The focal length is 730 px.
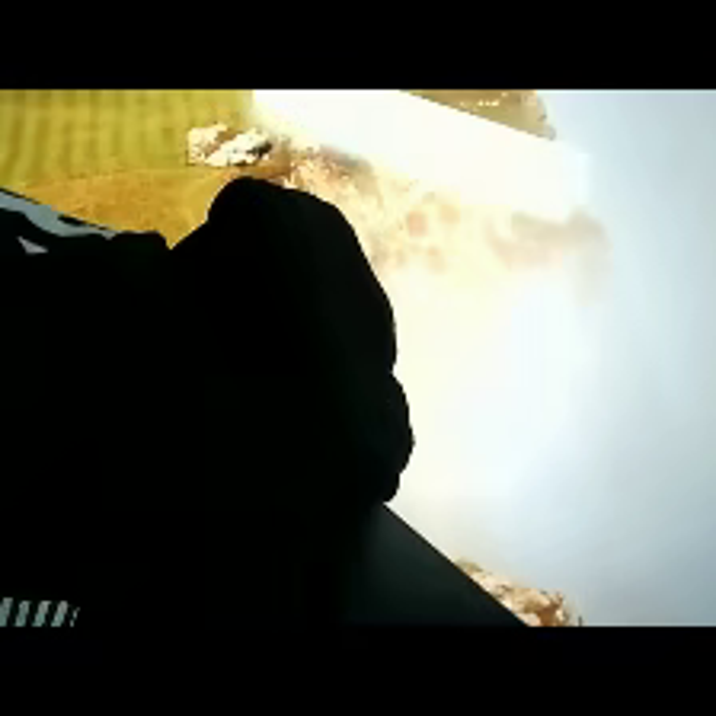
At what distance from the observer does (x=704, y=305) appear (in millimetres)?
442

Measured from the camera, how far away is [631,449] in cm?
45.4

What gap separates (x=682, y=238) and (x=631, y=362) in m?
0.08

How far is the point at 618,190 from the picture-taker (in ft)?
1.44

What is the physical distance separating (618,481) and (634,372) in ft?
0.22

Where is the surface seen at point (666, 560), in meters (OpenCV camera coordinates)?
(0.221, 0.102, 0.458)

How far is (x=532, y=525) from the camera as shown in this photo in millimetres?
454

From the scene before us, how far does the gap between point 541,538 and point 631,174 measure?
0.23m

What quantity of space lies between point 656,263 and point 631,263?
1.5 cm

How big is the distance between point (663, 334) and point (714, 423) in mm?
65

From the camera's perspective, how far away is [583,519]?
0.46m

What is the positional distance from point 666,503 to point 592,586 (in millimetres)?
69

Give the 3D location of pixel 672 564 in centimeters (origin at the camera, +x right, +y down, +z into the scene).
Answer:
(22.5, 10.4, 45.8)

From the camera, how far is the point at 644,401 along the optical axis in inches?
17.74

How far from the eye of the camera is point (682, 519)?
45.8 centimetres

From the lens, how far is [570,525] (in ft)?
1.50

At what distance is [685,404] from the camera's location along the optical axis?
0.45 meters

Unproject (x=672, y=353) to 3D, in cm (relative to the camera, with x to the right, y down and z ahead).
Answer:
(21.9, -2.7, 44.6)
